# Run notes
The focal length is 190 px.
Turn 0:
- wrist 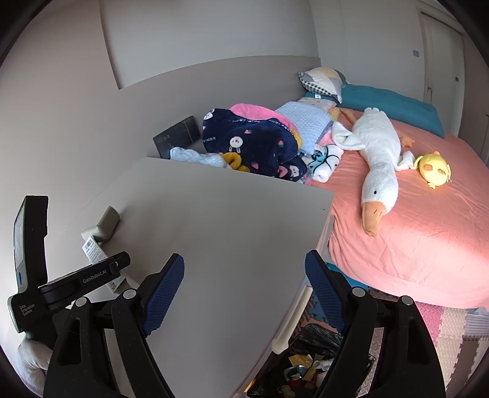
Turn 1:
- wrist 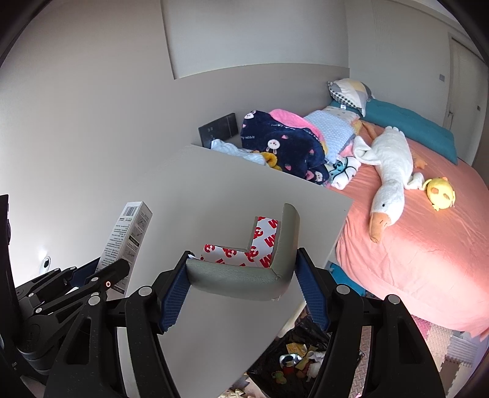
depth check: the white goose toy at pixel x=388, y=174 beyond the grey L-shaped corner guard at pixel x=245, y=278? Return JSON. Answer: {"estimate": true}
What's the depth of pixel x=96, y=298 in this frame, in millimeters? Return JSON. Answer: {"estimate_mm": 60}
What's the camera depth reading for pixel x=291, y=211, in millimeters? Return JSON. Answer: {"estimate_mm": 119}
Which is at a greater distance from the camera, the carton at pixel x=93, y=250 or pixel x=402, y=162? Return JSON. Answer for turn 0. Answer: {"estimate": "pixel x=402, y=162"}
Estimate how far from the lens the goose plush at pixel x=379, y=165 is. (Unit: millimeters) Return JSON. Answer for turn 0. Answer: {"estimate_mm": 567}
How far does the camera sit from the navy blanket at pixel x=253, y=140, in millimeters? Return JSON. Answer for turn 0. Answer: {"estimate_mm": 470}
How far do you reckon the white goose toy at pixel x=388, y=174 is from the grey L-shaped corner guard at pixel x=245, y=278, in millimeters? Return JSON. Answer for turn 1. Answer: {"estimate_mm": 876}
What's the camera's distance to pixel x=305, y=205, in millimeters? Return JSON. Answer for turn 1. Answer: {"estimate_mm": 318}
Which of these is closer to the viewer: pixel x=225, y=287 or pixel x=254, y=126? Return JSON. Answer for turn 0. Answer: {"estimate": "pixel x=225, y=287"}
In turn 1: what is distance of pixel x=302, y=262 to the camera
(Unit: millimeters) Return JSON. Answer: {"estimate_mm": 98}
